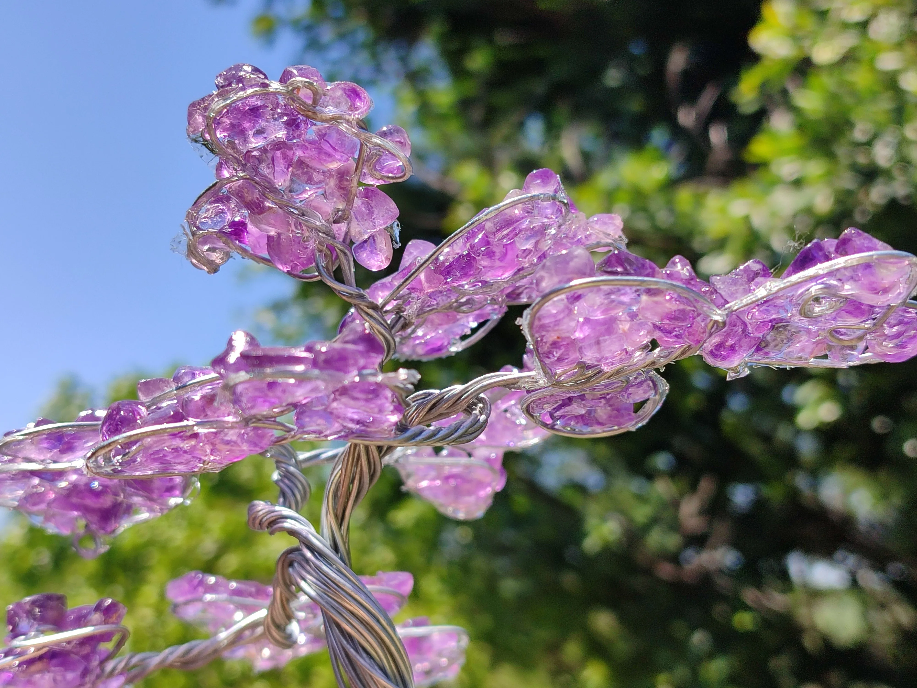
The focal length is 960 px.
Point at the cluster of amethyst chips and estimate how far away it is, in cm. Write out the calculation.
Location: (293, 171)
Edges: (188, 130), (397, 211)
Size in the image = √((397 − 188)² + (211 − 130)²) = 224 px
Actual size ≈ 2.8 cm
Depth = focal length × actual size ÷ size in the image = 960 × 2.8 ÷ 224 = 12.0 cm
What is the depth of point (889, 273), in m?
0.11
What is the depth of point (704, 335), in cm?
11.3
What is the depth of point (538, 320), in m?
0.11
